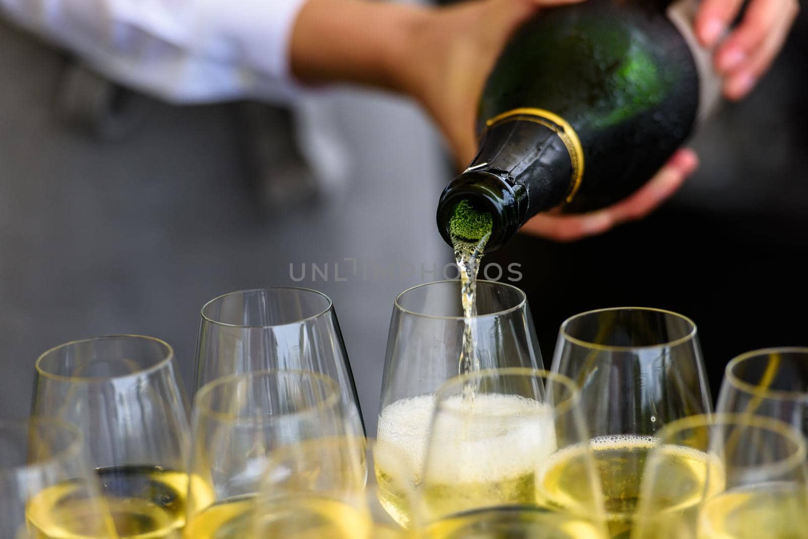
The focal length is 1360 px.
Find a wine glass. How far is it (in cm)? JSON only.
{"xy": [440, 358], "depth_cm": 50.6}
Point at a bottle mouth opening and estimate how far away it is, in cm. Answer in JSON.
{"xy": [480, 203], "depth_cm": 53.5}
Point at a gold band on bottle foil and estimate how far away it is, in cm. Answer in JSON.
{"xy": [558, 130], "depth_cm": 57.9}
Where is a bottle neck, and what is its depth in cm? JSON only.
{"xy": [515, 173], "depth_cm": 55.1}
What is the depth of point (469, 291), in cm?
53.1
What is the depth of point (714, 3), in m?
0.666
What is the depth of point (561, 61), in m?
0.617
